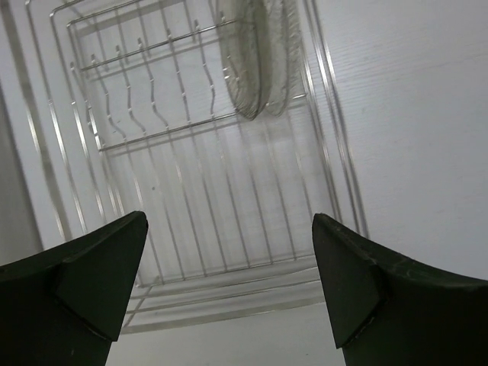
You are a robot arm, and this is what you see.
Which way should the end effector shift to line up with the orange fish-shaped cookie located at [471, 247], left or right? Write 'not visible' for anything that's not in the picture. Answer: not visible
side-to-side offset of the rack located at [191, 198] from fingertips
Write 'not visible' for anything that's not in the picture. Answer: 5.9 cm to the left
